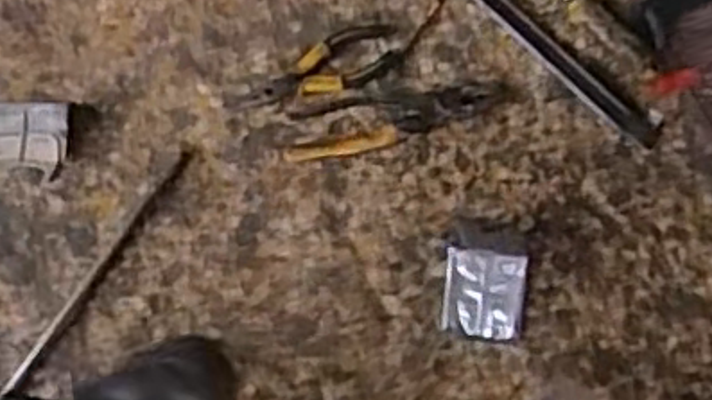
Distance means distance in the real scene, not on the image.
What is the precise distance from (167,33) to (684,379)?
0.56 metres

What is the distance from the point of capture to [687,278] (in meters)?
0.91

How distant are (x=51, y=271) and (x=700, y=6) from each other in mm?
655

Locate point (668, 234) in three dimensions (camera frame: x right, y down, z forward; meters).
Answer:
(0.282, 0.031, 0.924)

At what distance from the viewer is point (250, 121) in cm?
93.0

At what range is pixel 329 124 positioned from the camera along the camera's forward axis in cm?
93.0

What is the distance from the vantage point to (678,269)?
914 millimetres

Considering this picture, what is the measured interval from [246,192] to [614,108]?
350mm

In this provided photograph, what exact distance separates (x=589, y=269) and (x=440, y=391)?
0.573ft

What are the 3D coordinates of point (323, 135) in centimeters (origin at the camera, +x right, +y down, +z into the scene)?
(-3.0, -6.0, 92.9)

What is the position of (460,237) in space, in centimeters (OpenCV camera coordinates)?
(9.5, 3.4, 92.3)

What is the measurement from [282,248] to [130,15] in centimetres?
26.9

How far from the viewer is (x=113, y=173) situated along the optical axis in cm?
91.4

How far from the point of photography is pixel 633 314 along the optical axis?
2.968 feet

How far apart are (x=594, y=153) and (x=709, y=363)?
21.1 centimetres

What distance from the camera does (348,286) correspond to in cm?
90.4

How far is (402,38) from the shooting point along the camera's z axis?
949mm

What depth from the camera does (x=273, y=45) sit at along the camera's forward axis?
94.5 cm
